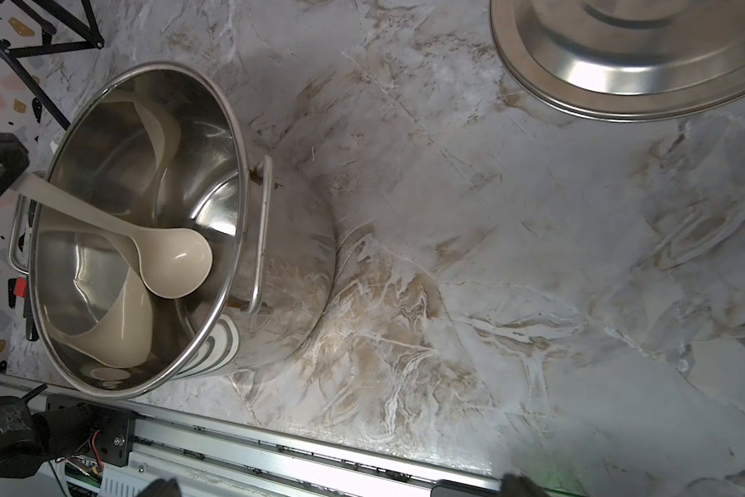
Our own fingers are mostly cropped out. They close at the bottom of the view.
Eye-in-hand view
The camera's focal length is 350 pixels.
distance from fingertips to the large steel pot at pixel 250,314 - 0.19 meters
